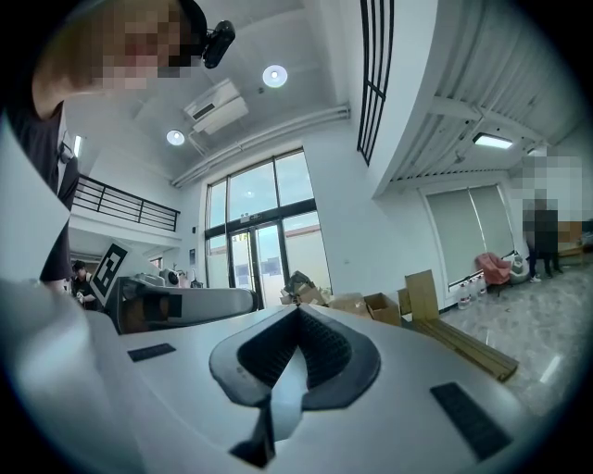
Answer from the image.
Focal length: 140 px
Tell me the distance from the viewpoint to the surface at <213, 195>. Give it in metres. A rough figure will do. That's 4.2m.
The surface at <246, 212> — depth in metres? A rough figure will do. 3.6m, roughly.
Is the surface at <410, 303> or is the surface at <286, 262> the farther one from the camera? The surface at <286, 262>, by depth.
Tell me the distance from the camera to the surface at <328, 194>. Give it in metres. A rough figure will do. About 2.9m.
Any idea how far the surface at <246, 212> is from the surface at <286, 262> in metres? A rough figure will do. It's about 1.8m.
Estimate how far from the lens the surface at <348, 126> is. Give it in metres. A rough figure will do. About 3.0m.
What depth does the camera see the surface at <281, 245> at in metres? A rough figure will do. Its depth is about 3.2m.
Can you measure the surface at <213, 195> to the surface at <410, 303> in metres? A rough figure will do. About 5.9m apart.
